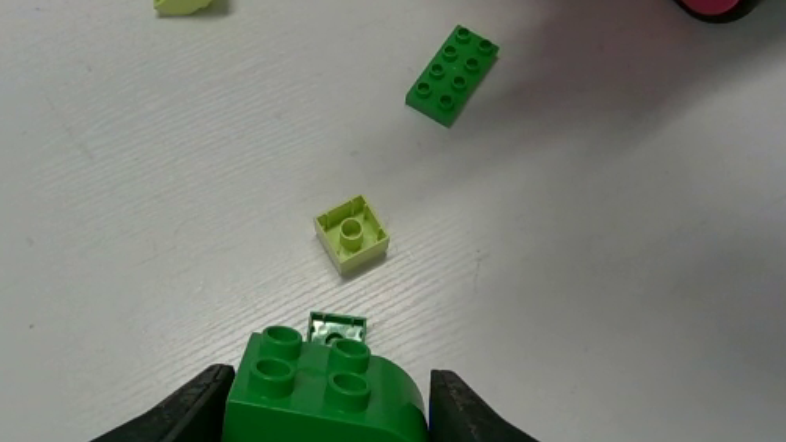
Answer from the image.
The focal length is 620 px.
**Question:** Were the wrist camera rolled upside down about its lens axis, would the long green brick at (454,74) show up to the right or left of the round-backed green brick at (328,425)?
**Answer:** left

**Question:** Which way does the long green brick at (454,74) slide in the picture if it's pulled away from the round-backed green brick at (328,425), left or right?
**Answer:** right

